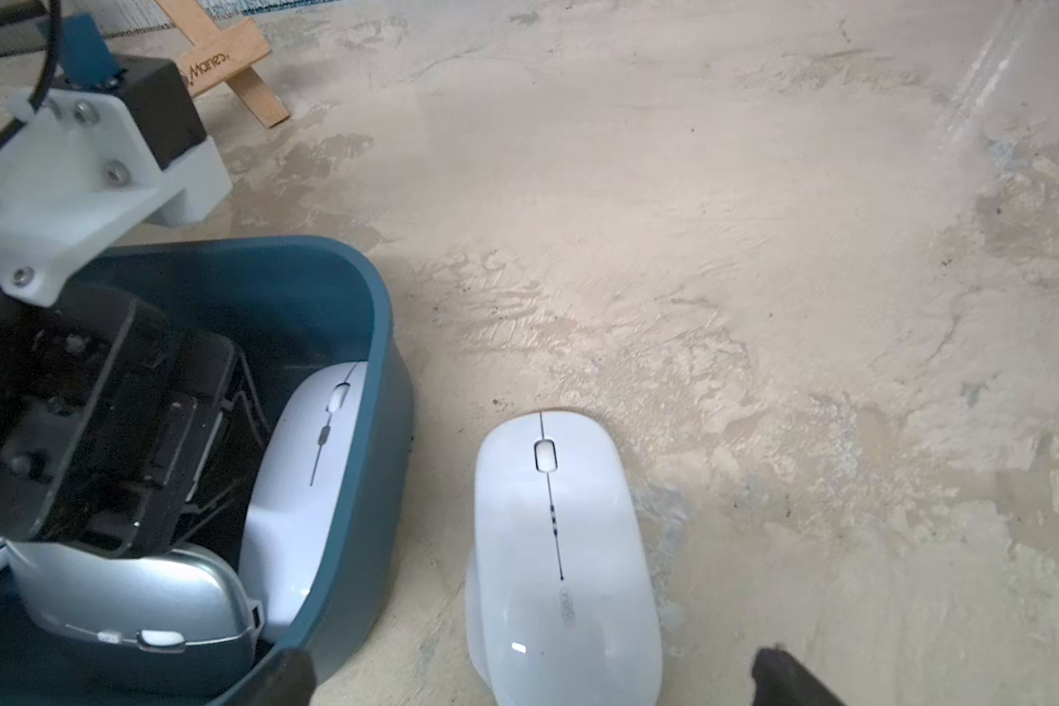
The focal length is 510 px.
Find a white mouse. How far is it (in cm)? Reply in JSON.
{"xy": [303, 466], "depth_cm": 20.2}
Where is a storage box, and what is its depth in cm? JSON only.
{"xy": [262, 279], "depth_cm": 22.0}
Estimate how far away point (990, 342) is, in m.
0.22
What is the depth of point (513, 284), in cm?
26.7
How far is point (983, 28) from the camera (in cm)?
30.8
